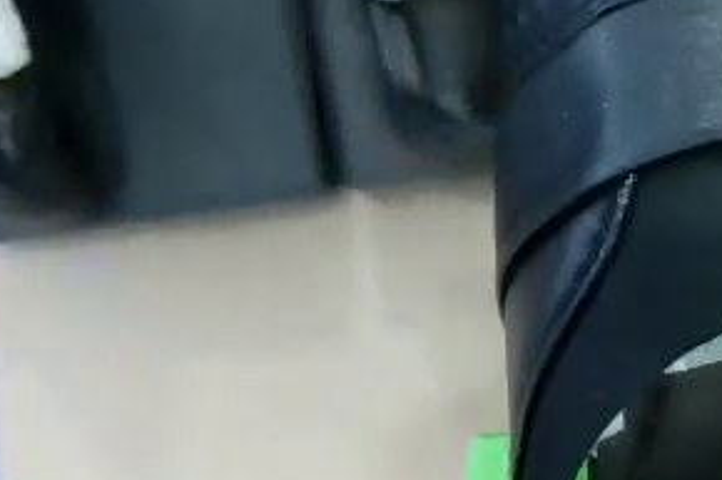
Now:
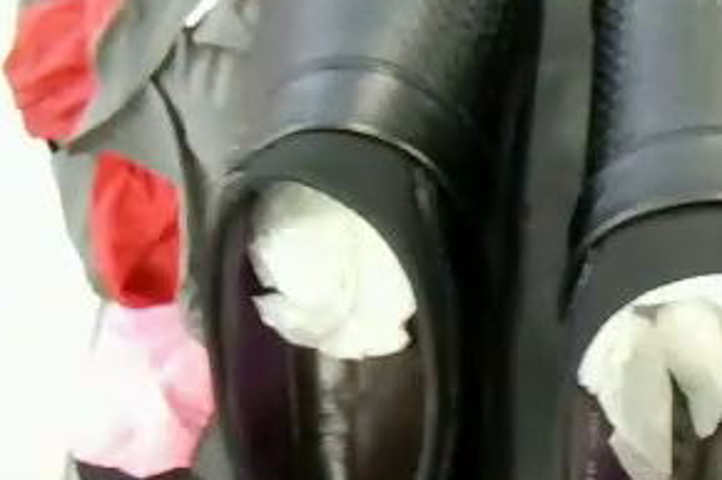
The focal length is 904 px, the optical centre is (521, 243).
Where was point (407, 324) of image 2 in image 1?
[25, 44]
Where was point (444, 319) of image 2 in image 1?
[32, 15]
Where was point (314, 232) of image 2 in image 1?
out of view
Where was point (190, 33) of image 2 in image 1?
out of view
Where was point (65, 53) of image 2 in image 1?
out of view
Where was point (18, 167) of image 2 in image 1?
out of view
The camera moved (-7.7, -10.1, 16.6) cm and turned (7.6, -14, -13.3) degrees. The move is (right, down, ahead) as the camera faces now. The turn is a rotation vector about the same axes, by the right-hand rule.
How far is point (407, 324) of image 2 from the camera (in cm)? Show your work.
Match in image 1: (25, 44)
Lens distortion: too large to triangulate
Depth by eye ≈ 24.8 cm
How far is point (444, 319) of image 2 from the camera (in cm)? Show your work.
Match in image 1: (32, 15)
Lens distortion: too large to triangulate
Depth by eye ≈ 21.3 cm
